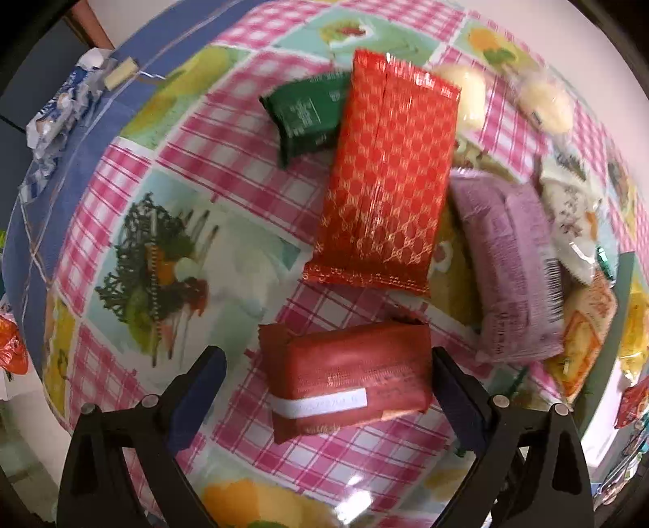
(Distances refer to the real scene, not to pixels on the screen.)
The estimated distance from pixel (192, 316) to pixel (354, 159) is 110mm.
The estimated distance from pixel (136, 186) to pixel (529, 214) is 226mm.
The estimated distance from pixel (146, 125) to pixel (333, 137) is 146mm.
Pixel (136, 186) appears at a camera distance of 121mm.
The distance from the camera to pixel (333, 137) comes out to 107mm.
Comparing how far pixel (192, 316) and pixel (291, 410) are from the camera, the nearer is pixel (291, 410).
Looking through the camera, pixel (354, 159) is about 96mm away.
